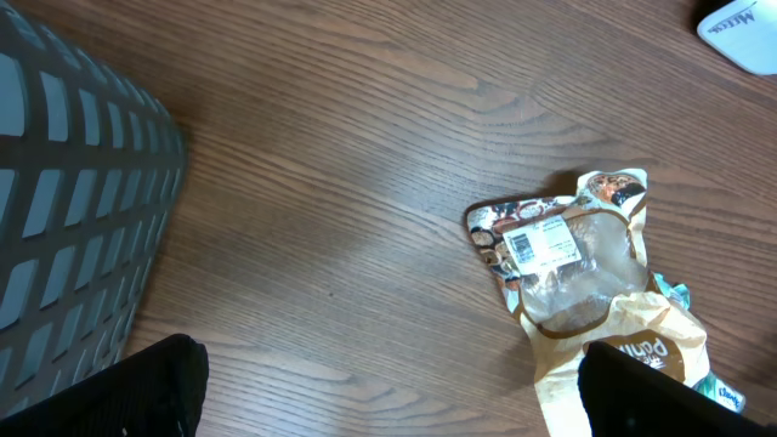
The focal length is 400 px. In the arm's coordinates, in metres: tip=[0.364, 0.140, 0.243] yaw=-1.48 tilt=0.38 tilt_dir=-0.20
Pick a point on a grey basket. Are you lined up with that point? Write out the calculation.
Grey basket: pixel (92, 155)
Going straight down, the gripper lands at: (357, 231)
Error right in the image ≈ -0.115 m
Error up in the image ≈ 0.052 m
Image right, in the arm's axes = (cos(yaw), sin(yaw)) = (cos(-1.48), sin(-1.48)) = (0.091, -0.996)
Image up, in the arm's axes = (-sin(yaw), cos(yaw)) = (0.996, 0.091)
Move = error right * image right + error up * image up = -0.115 * (0.091, -0.996) + 0.052 * (0.996, 0.091) = (0.041, 0.119) m
Goal = tip + move = (0.364, 0.140) + (0.041, 0.119) = (0.405, 0.259) m
Length of the move = sqrt(0.041^2 + 0.119^2) = 0.126 m
Lined up (within 0.02 m)? 0.126 >= 0.02, so no
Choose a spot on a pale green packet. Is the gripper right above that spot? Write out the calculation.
Pale green packet: pixel (670, 290)
Going straight down, the gripper lands at: (357, 231)
Error right in the image ≈ 0.278 m
Error up in the image ≈ -0.051 m
Image right, in the arm's axes = (cos(yaw), sin(yaw)) = (cos(-1.48), sin(-1.48)) = (0.091, -0.996)
Image up, in the arm's axes = (-sin(yaw), cos(yaw)) = (0.996, 0.091)
Move = error right * image right + error up * image up = 0.278 * (0.091, -0.996) + (-0.051) * (0.996, 0.091) = (-0.025, -0.282) m
Goal = tip + move = (0.364, 0.140) + (-0.025, -0.282) = (0.339, -0.142) m
Length of the move = sqrt((-0.025)^2 + (-0.282)^2) = 0.283 m
Lined up (within 0.02 m)? 0.283 >= 0.02, so no
